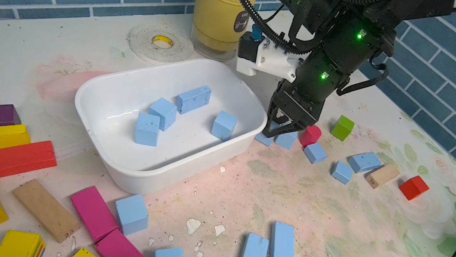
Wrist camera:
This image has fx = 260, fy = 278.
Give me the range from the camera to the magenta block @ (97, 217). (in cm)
29.9 cm.
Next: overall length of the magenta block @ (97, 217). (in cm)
5.9 cm.
